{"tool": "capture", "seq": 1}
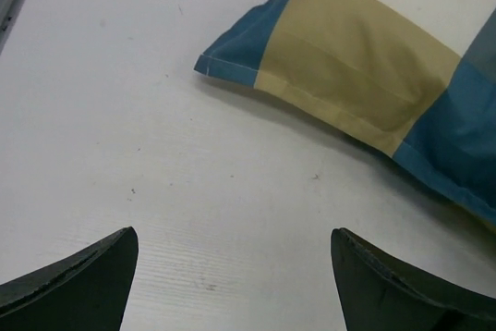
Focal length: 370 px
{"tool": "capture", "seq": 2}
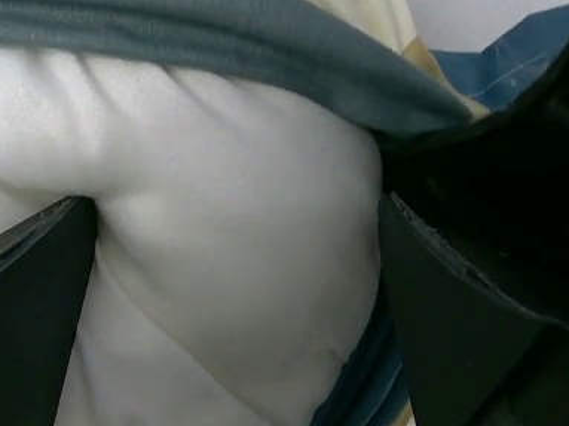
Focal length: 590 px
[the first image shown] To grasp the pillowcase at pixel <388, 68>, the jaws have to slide right.
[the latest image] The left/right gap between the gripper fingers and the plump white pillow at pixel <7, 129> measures 0.048 m left.
